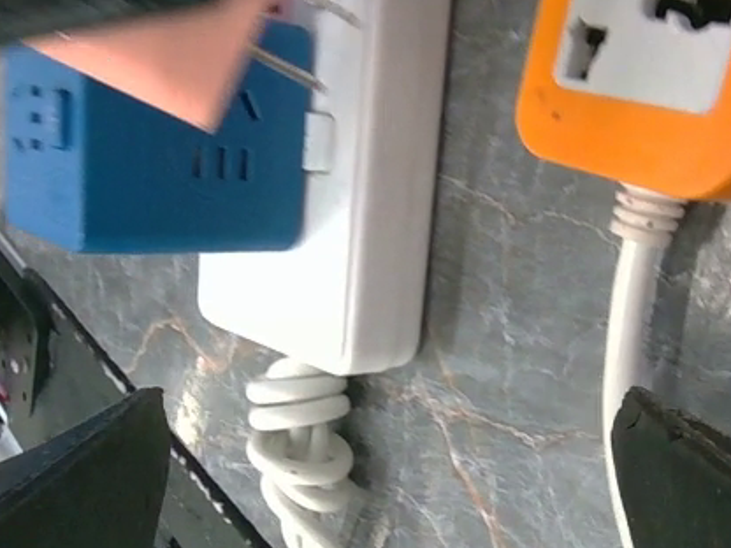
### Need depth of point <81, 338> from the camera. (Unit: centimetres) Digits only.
41.5

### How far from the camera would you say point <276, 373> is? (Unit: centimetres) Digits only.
23.6

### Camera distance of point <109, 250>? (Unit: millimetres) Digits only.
179

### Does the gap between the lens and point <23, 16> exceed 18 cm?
no

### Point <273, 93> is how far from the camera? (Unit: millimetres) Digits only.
195

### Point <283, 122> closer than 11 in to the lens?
yes

